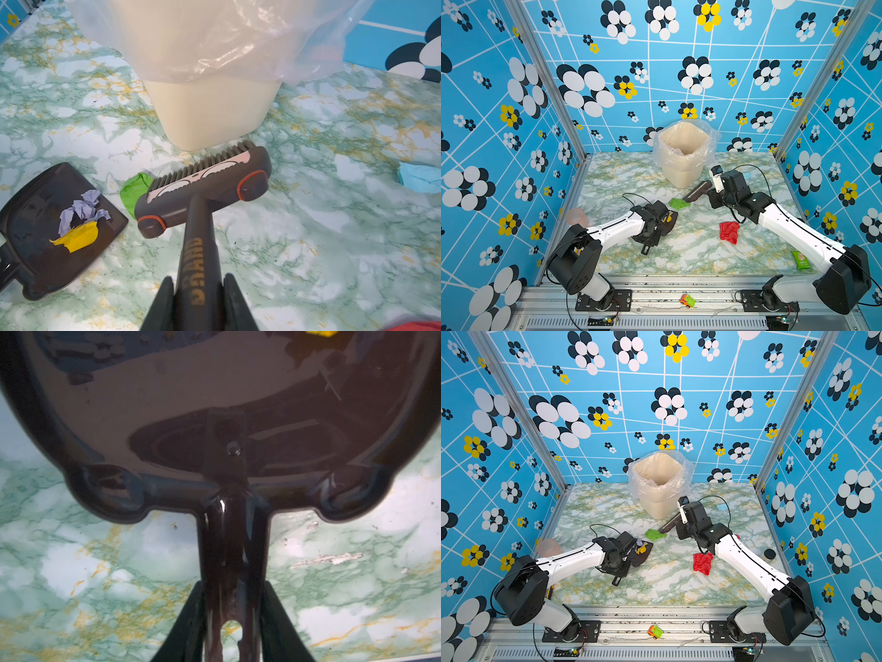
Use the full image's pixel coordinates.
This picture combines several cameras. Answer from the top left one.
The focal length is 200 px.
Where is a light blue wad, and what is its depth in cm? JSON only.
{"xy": [424, 181], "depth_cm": 28.9}
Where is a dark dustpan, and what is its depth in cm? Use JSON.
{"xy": [59, 221], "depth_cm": 30.6}
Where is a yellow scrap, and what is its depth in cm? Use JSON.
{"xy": [78, 238], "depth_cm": 28.7}
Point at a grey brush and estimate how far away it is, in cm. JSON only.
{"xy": [204, 187], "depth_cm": 15.8}
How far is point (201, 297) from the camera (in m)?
0.073
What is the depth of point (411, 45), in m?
0.341
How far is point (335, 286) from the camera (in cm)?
26.3
